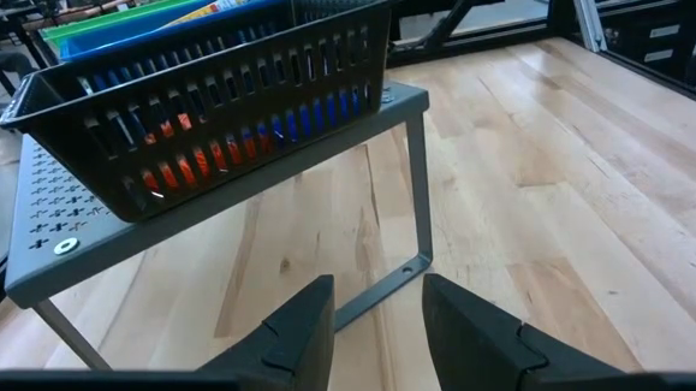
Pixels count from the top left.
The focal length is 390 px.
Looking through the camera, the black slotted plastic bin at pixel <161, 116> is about 14.0 centimeters away.
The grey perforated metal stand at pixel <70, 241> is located 13.2 centimeters from the end effector's fingertips.
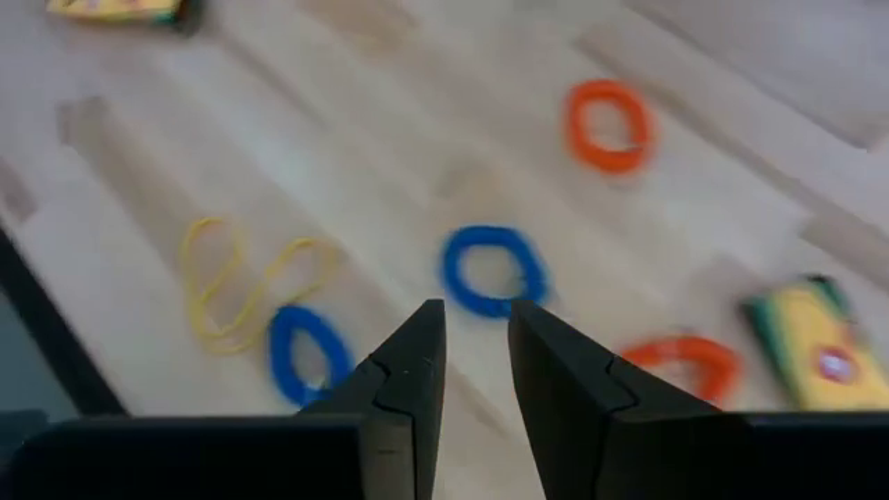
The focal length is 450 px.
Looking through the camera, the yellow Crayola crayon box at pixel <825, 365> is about 19.0 centimeters away.
